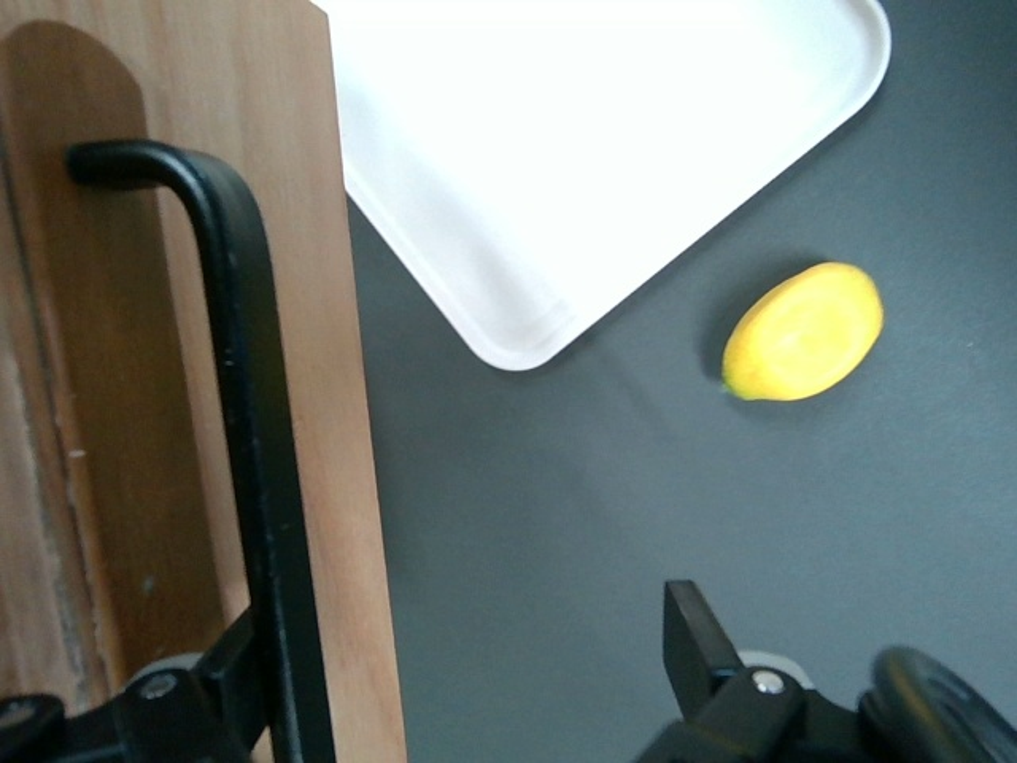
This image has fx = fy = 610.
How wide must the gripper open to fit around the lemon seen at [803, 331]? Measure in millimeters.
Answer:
56 mm
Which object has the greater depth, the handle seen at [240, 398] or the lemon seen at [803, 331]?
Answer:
the lemon
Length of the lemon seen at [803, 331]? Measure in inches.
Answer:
3.4 in
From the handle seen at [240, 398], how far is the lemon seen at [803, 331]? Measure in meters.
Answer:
0.274 m
